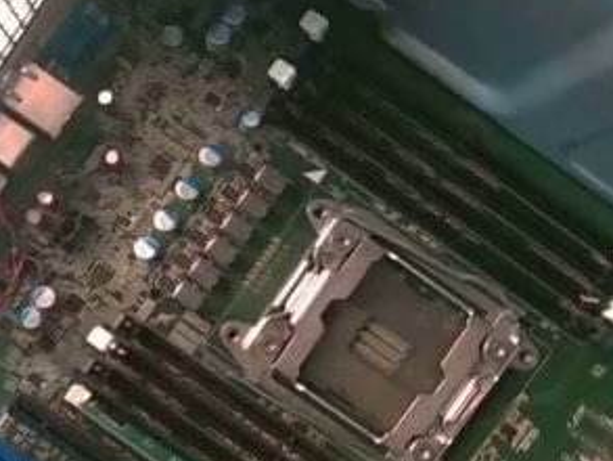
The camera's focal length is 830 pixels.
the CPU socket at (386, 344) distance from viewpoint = 12.5 in
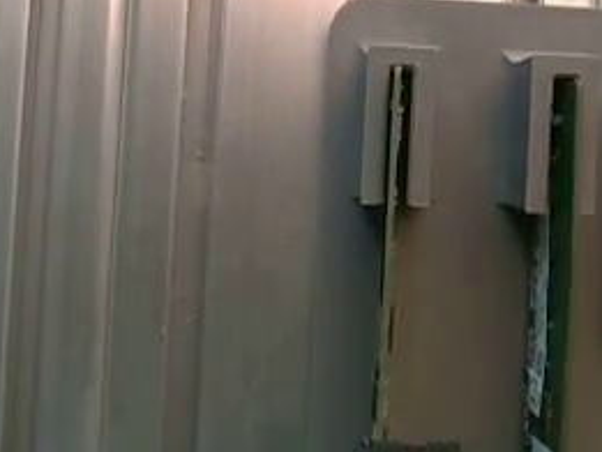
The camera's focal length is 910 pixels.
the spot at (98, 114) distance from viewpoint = 9.1 in
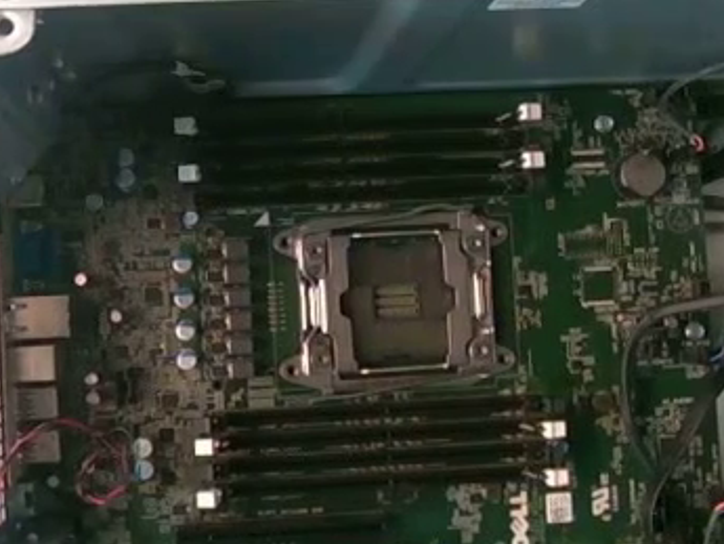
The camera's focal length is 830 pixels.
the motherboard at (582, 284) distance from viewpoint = 15.1 in
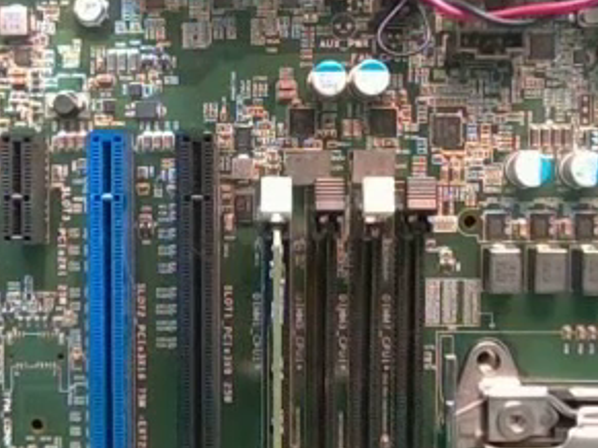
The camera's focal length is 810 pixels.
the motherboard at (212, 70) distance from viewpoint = 7.5 in
